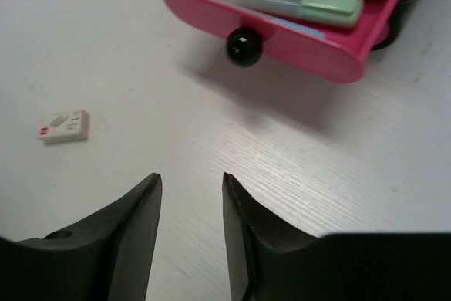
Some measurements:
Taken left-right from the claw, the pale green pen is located 7 cm right.
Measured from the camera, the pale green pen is 24 cm away.
